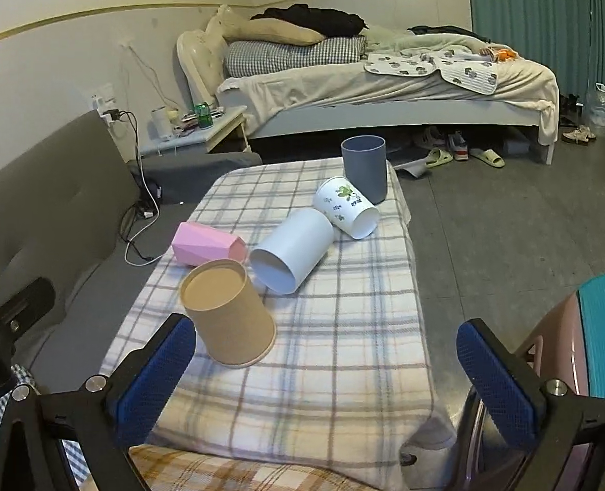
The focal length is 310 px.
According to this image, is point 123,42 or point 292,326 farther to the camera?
point 123,42

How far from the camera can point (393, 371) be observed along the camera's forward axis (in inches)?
10.93

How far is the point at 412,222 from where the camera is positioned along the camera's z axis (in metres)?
1.28

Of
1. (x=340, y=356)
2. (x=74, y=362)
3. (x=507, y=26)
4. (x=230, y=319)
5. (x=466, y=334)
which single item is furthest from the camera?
(x=507, y=26)

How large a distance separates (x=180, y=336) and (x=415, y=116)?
5.456 feet

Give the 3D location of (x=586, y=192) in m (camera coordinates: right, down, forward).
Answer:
(1.529, -0.261, 1.162)

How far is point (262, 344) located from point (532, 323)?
2.895ft

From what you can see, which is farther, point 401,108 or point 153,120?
point 401,108

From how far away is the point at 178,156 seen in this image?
112.5cm

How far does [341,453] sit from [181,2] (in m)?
2.16

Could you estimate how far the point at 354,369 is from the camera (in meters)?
0.29

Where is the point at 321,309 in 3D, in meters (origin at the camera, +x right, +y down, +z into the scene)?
(0.022, 0.075, 0.360)

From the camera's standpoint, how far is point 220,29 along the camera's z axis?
1.72m

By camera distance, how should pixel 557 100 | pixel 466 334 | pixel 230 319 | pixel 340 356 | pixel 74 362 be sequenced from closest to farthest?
pixel 466 334
pixel 230 319
pixel 340 356
pixel 74 362
pixel 557 100

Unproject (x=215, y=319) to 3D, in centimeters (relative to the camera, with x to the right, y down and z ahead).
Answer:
(-8.1, 6.9, 27.8)

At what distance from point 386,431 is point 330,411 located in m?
0.06

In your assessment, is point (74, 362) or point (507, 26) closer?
point (74, 362)

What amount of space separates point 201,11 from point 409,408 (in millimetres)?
2320

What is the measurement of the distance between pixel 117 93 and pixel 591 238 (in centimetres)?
216.8

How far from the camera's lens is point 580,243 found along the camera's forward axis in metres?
0.93

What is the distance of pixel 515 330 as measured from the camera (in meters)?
0.77

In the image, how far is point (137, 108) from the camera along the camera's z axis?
48.44 inches

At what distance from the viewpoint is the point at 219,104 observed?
1.63 metres
